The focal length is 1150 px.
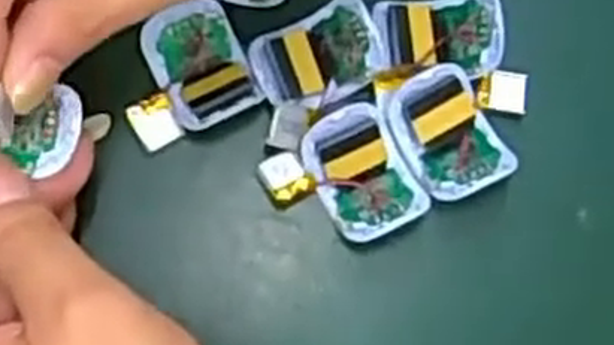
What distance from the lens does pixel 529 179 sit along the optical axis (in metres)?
0.424

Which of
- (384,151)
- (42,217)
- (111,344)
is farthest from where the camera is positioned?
(384,151)

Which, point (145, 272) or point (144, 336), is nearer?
point (144, 336)

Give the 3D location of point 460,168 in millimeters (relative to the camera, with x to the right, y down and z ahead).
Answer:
(50, -2, 378)

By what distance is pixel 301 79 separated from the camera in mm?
384

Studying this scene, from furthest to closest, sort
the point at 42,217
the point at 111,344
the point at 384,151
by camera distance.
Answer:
the point at 384,151 → the point at 42,217 → the point at 111,344

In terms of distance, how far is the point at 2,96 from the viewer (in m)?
0.305

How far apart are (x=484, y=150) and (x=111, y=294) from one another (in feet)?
0.505

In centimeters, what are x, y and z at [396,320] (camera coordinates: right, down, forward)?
(3.2, 5.3, 41.6)

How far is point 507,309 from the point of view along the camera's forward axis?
0.418m

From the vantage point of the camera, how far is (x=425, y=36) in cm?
38.8

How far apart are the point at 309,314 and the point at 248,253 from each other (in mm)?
31

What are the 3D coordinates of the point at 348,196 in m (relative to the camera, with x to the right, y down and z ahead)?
(0.014, 0.008, 0.376)

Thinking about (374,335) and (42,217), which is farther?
(374,335)

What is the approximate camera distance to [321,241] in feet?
1.374

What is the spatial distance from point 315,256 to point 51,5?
0.155 meters

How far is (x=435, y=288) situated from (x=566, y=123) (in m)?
0.078

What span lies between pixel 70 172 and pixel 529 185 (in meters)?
0.176

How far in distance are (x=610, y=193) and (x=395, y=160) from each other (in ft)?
0.298

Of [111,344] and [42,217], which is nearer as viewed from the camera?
[111,344]

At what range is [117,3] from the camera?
0.307 metres

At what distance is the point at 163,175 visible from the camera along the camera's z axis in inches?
16.22

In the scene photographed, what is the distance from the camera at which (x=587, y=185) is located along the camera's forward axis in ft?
1.386
